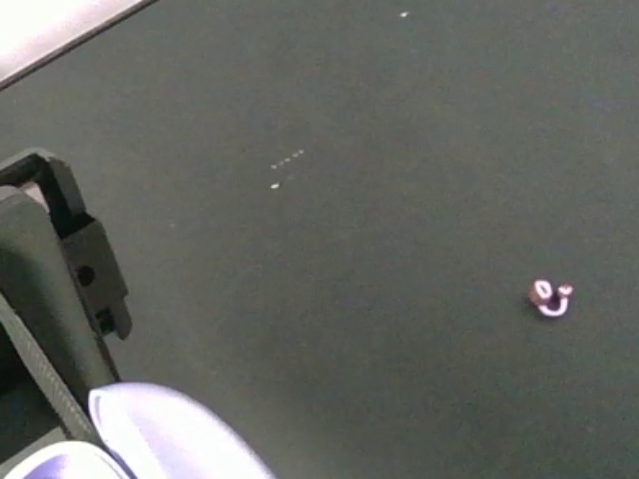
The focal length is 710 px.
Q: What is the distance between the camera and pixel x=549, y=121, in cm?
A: 62.5 centimeters
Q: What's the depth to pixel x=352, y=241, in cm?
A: 56.3 centimeters
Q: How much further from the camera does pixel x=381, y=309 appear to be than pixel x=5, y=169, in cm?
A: 35.7 centimeters
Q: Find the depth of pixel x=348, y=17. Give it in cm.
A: 70.7 centimeters
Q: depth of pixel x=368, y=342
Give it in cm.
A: 51.5 centimeters
